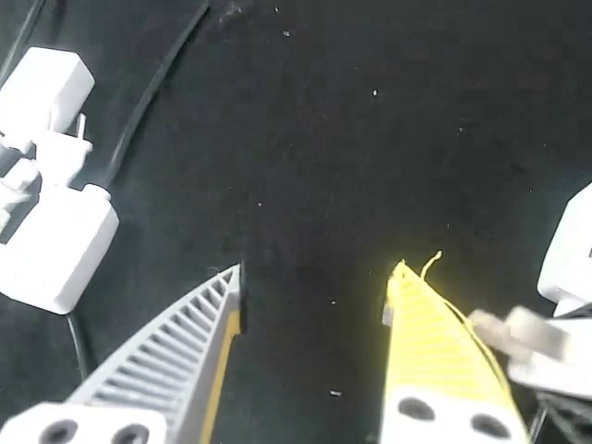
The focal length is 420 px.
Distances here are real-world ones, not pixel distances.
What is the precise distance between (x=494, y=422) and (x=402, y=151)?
14.9 centimetres

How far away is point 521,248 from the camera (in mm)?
176

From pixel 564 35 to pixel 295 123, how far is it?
0.153m

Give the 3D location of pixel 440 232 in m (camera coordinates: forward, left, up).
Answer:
(0.182, -0.067, -0.006)

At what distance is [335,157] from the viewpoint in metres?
0.205

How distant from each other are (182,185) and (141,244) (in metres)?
0.035

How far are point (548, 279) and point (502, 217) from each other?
0.034 meters

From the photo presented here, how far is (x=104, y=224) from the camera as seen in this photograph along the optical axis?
18.5 centimetres

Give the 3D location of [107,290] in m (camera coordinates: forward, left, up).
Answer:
(0.185, 0.078, -0.032)

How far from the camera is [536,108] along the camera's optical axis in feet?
0.676

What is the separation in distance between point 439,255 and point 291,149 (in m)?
0.086

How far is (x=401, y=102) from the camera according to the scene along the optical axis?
21.6 cm

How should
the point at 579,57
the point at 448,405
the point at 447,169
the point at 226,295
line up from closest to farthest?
1. the point at 448,405
2. the point at 226,295
3. the point at 447,169
4. the point at 579,57

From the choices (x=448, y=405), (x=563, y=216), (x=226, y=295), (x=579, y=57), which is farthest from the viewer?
(x=579, y=57)

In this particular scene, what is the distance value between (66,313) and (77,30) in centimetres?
18.6

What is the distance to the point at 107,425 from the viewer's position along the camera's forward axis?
0.069 m

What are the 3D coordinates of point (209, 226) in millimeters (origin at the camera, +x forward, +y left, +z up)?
(194, 35, -4)

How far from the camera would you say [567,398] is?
85 millimetres

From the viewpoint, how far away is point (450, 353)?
83 mm

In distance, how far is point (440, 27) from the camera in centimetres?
23.7

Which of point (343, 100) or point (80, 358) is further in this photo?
point (343, 100)

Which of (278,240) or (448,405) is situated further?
(278,240)

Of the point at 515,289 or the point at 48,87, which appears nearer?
the point at 515,289
